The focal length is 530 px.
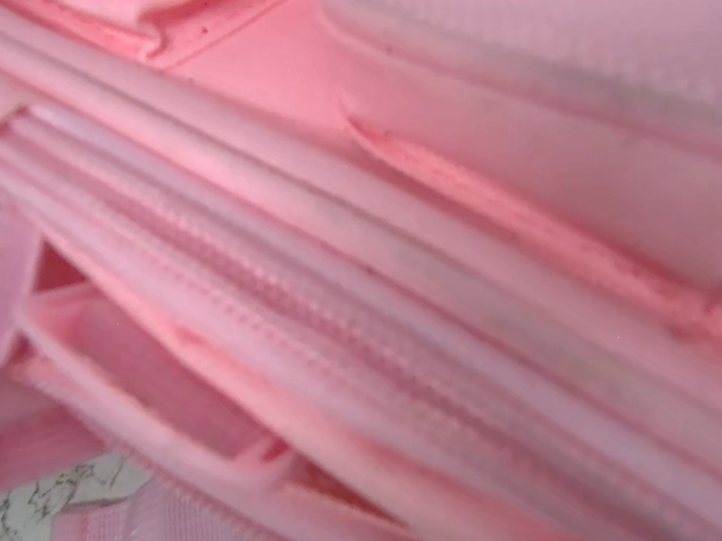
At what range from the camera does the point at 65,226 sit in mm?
72

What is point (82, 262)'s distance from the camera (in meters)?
0.07

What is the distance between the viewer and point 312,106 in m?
0.08

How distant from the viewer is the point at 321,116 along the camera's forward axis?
81 mm

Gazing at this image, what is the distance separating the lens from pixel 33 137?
75mm

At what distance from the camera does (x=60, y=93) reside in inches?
3.04

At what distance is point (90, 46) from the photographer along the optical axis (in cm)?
8.5
